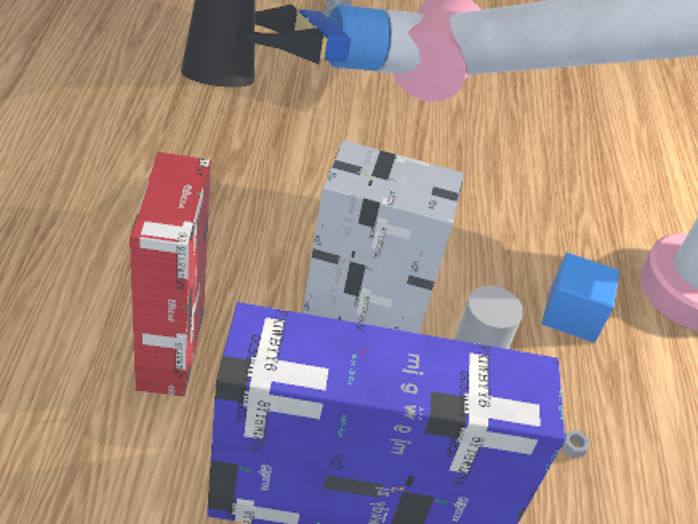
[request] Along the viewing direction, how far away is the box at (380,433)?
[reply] 0.561 metres
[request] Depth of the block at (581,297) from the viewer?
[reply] 0.799 metres
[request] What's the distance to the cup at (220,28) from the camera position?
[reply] 0.866 metres
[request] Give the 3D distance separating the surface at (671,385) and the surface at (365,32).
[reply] 0.454 metres
